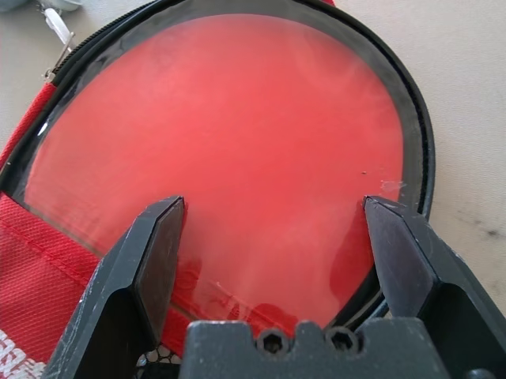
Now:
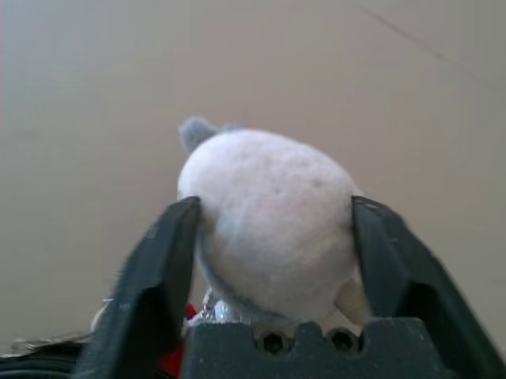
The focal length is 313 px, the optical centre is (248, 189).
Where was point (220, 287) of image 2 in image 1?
moved
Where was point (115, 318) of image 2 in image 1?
on the gripper
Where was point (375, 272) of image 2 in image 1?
on the gripper
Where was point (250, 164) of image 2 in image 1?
out of view
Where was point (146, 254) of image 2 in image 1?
on the gripper
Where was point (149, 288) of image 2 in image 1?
on the gripper
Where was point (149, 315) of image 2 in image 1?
on the gripper
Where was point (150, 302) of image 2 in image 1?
on the gripper
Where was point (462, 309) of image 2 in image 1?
on the gripper
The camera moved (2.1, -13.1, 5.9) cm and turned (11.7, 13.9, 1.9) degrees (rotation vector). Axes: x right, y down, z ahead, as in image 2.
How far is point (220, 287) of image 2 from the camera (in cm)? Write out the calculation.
In image 1: it moved, so can't triangulate
Depth: about 12.1 cm
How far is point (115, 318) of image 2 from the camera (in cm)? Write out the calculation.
In image 1: it moves with the camera, so can't triangulate
Depth: about 6.9 cm
